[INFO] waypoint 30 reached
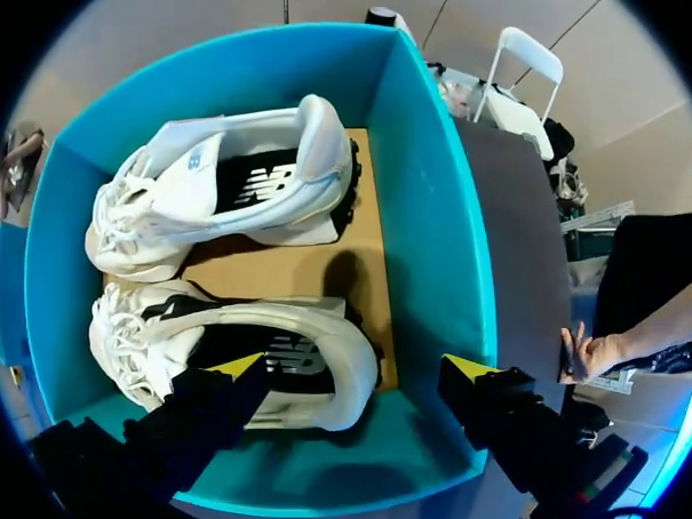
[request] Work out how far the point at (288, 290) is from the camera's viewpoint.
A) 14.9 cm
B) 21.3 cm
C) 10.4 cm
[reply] B
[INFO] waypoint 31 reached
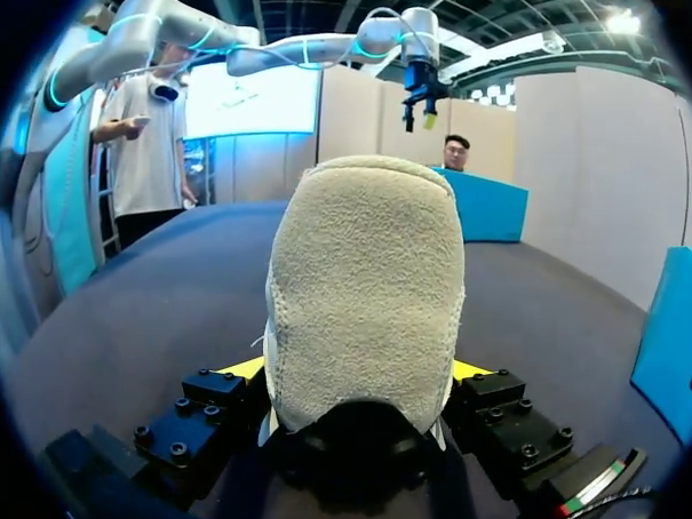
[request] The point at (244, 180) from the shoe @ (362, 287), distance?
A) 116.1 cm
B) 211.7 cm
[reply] B
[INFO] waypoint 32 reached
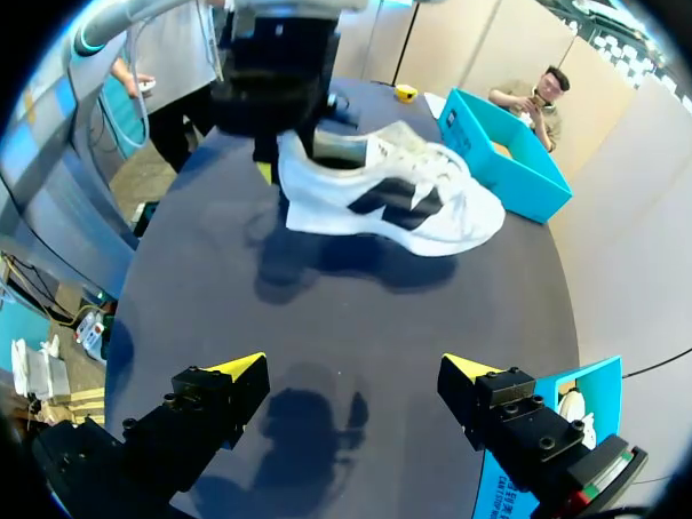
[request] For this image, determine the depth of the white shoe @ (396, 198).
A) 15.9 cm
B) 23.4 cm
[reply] B
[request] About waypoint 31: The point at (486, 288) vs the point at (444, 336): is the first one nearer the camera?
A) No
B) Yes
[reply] A
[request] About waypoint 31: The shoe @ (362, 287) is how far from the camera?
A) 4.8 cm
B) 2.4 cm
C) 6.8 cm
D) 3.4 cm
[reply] C
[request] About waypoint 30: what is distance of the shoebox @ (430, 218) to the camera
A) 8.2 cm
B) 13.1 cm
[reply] B
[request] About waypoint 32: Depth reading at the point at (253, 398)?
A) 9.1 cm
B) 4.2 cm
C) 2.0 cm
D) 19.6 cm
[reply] A
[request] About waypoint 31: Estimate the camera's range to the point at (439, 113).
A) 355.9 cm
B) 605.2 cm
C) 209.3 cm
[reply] C
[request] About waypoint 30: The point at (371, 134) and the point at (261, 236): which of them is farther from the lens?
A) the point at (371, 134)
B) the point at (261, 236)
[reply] A
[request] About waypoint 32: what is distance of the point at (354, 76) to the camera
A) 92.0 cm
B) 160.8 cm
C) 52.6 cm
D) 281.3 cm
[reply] B
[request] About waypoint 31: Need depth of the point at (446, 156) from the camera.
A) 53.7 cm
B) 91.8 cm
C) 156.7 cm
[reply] C
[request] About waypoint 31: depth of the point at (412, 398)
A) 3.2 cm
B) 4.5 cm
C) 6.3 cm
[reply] C
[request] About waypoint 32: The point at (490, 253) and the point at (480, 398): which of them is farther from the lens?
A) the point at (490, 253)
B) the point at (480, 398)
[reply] A
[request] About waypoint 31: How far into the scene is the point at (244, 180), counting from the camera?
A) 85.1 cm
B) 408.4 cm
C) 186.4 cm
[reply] C
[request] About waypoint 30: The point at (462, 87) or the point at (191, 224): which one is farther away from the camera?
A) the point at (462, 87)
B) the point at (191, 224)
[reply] A
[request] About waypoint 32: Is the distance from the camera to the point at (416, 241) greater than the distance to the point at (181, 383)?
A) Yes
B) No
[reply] A
